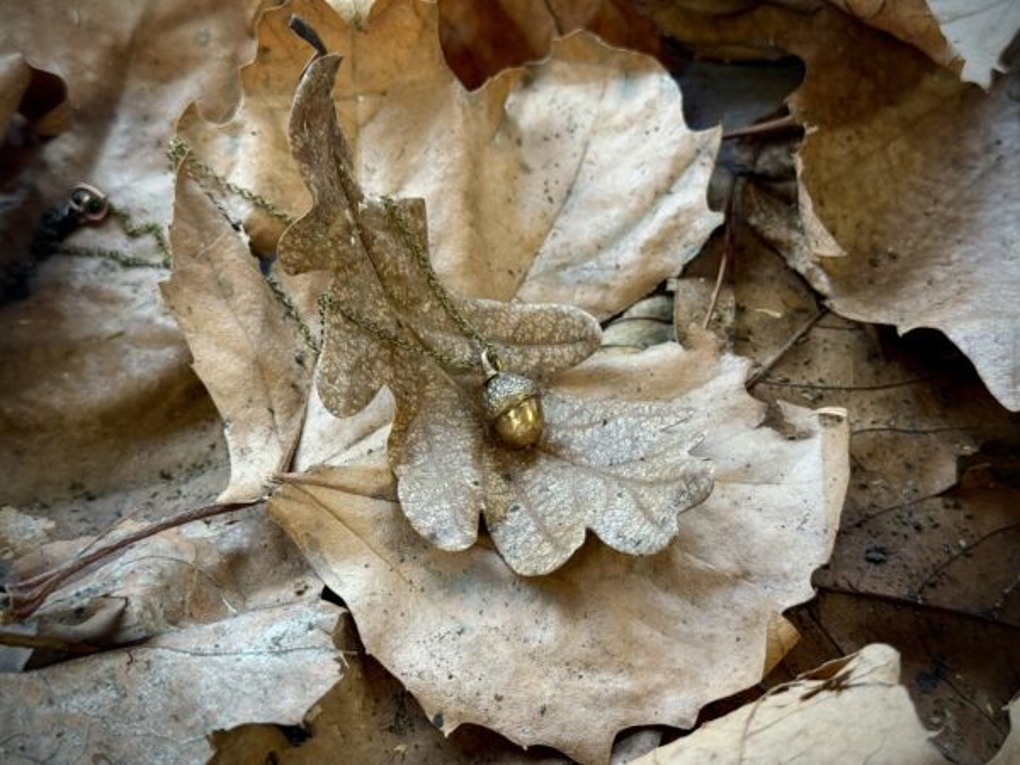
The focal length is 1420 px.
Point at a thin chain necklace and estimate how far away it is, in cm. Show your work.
Pixel: (497, 385)
Opposite edges: (75, 187), (538, 391)
Apparent size = √((538 − 75)² + (391 − 187)²) = 506 px
Actual size ≈ 8.8 cm
Depth = focal length × actual size / apparent size = 1420 × 8.8 / 506 = 24.7 cm
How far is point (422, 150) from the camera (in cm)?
27.9
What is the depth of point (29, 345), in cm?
27.4
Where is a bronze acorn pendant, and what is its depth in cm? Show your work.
Pixel: (512, 407)
Opposite edges: (483, 354), (531, 446)
Apparent size = √((531 − 483)² + (446 − 354)²) = 104 px
Actual size ≈ 1.8 cm
Depth = focal length × actual size / apparent size = 1420 × 1.8 / 104 = 24.6 cm
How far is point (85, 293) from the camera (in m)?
0.28
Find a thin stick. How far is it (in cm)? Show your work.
Pixel: (725, 254)
Opposite edges: (706, 328), (736, 179)
Apparent size = √((736 − 706)² + (328 − 179)²) = 152 px
Actual size ≈ 3.1 cm
Depth = focal length × actual size / apparent size = 1420 × 3.1 / 152 = 29.0 cm
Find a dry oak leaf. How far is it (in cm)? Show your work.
Pixel: (444, 403)
Opposite edges: (291, 123), (633, 551)
Apparent size = √((633 − 291)² + (551 − 123)²) = 548 px
Actual size ≈ 9.3 cm
Depth = focal length × actual size / apparent size = 1420 × 9.3 / 548 = 24.1 cm
